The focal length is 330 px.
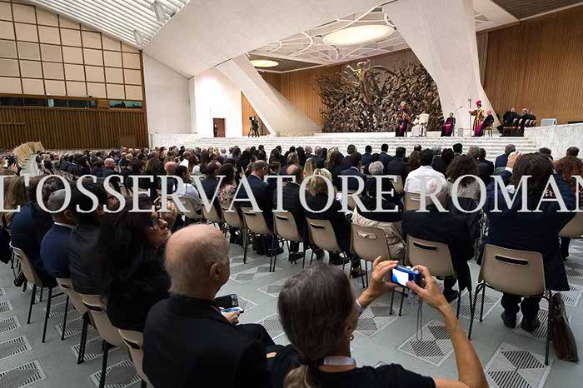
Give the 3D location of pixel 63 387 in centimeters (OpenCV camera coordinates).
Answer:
(-155, 131, 226)

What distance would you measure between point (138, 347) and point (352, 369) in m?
1.23

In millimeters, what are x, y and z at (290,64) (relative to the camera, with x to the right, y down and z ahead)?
(-96, -10002, 25656)

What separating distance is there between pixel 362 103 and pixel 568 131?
506 inches

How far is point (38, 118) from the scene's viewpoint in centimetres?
1900

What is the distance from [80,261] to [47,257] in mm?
465

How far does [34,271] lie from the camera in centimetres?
282

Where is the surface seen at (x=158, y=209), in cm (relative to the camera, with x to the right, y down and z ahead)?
(-104, 12, 259)

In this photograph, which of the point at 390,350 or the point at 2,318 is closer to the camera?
the point at 390,350

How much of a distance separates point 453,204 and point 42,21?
76.6ft

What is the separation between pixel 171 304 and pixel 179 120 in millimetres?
23492

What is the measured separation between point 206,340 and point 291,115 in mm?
21390

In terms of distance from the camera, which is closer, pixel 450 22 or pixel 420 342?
pixel 420 342

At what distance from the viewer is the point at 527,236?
2.40 metres

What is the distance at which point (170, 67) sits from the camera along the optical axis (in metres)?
22.0

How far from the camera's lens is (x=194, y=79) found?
2231cm

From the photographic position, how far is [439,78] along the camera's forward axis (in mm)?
11688

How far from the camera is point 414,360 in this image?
7.80 ft

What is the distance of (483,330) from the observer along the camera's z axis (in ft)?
8.98

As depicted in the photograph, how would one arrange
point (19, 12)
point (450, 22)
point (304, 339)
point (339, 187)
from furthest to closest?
point (19, 12) → point (450, 22) → point (339, 187) → point (304, 339)

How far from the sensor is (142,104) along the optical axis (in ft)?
70.2

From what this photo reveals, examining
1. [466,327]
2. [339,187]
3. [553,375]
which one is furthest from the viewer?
[339,187]

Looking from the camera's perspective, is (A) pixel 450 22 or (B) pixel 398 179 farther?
(A) pixel 450 22
